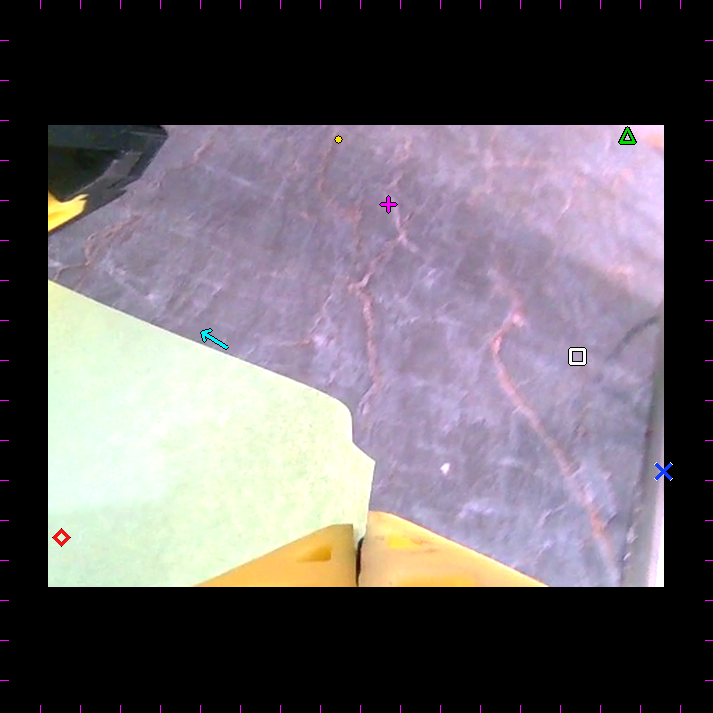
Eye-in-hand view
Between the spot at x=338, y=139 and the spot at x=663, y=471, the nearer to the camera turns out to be the spot at x=663, y=471.
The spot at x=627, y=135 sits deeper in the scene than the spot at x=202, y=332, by 29 centimetres.
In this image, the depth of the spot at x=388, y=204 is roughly 27 centimetres.
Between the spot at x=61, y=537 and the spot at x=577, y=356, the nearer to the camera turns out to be the spot at x=61, y=537.
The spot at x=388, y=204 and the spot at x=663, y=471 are 18 centimetres apart.
